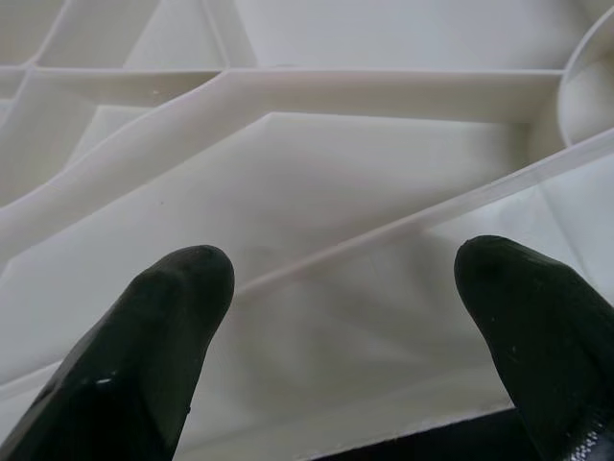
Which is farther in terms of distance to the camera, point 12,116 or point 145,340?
point 12,116

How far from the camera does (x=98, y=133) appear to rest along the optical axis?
0.559 feet

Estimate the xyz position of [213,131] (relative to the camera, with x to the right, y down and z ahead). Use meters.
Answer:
(-0.037, -0.038, 0.147)

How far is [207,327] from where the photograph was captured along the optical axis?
0.264ft

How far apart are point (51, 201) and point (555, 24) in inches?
7.77

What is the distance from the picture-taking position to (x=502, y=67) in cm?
12.5

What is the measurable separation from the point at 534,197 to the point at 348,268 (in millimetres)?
57

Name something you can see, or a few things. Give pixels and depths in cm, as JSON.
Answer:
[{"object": "ribbed underside", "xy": [366, 182], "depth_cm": 13.3}]

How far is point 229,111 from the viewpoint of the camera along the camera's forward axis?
0.468ft

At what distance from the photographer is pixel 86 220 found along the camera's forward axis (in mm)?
164

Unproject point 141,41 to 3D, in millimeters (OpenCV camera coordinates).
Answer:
(-73, -81, 167)

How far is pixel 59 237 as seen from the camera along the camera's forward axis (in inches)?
6.55

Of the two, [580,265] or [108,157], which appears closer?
[580,265]

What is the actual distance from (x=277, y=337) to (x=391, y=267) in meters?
0.041

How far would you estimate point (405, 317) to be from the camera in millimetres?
114

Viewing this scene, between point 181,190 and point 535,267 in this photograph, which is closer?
point 535,267

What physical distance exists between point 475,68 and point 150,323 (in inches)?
4.50

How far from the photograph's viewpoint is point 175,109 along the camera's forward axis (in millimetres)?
139
